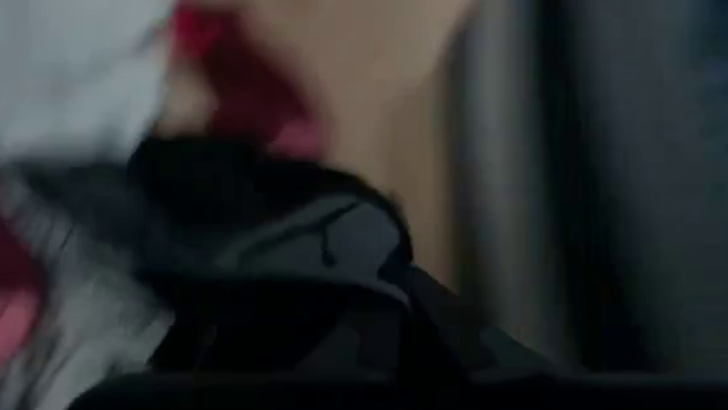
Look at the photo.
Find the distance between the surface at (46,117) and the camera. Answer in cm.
25.6
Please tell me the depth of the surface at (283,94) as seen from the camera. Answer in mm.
310
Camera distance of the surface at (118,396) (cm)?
3.5
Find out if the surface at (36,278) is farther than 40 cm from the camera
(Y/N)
N
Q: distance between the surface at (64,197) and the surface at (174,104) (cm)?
10.7
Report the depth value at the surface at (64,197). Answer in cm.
22.1
